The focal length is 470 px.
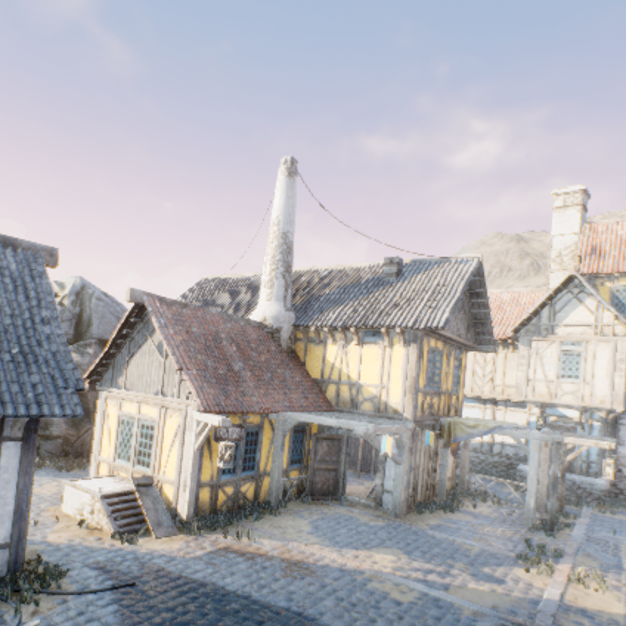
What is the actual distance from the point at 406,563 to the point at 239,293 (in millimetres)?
13795

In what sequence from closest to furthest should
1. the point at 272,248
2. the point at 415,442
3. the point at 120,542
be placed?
the point at 120,542
the point at 415,442
the point at 272,248

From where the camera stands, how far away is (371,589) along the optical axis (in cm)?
890

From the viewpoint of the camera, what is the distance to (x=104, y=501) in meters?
10.1

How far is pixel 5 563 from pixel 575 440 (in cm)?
1548

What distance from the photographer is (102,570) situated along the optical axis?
26.1 feet

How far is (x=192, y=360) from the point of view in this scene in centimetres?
1200

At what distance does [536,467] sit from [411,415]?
14.4 ft

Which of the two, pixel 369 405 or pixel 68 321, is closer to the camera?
pixel 369 405

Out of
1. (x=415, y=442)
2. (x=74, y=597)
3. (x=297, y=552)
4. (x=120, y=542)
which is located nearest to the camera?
(x=74, y=597)

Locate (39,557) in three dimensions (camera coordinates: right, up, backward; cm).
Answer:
(-510, -456, -782)

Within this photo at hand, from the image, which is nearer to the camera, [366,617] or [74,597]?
[74,597]

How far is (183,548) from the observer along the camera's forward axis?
9566 millimetres

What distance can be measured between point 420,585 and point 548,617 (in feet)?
7.30

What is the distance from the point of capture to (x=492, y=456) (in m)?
25.2

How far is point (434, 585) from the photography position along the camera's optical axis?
9.58 meters

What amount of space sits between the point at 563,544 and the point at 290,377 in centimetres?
928

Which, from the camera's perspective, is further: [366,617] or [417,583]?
[417,583]

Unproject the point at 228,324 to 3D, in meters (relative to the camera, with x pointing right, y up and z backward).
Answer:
(-2.78, -0.41, -15.00)

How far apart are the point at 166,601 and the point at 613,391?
68.3 feet

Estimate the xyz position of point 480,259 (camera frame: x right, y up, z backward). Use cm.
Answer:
(573, 176, -1776)

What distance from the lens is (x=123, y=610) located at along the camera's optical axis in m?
6.71

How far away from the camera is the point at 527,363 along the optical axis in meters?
23.6
